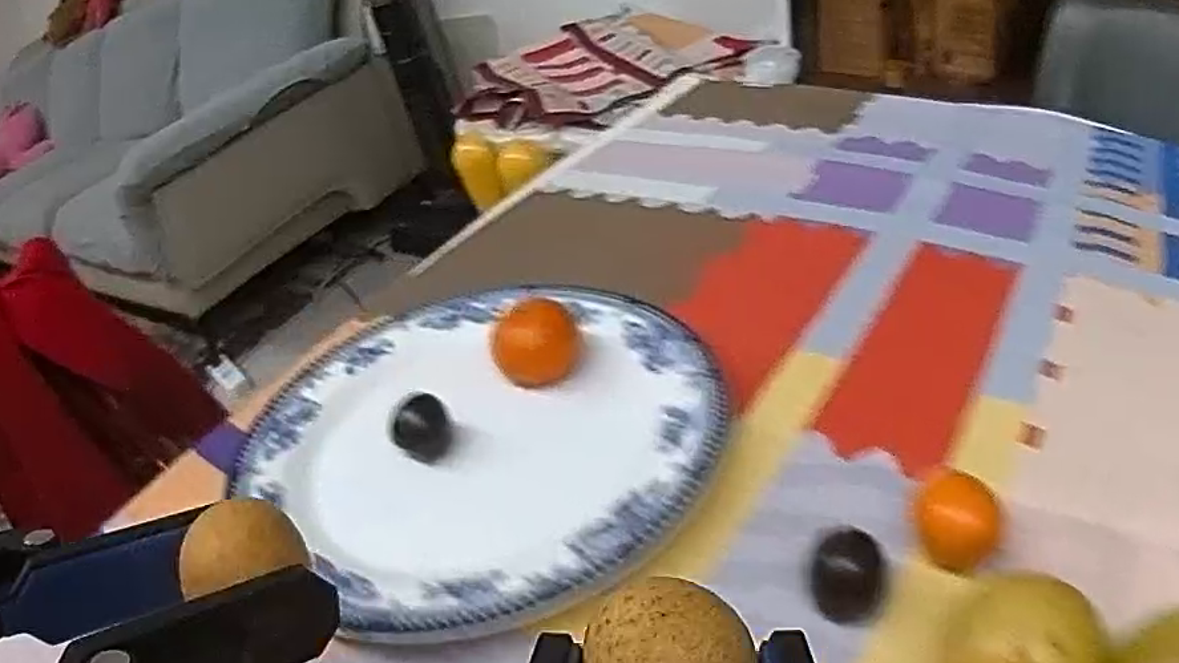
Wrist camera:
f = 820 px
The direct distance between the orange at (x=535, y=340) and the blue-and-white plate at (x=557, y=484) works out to 2.8 inches.
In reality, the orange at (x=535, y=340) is 1.6 inches wide.
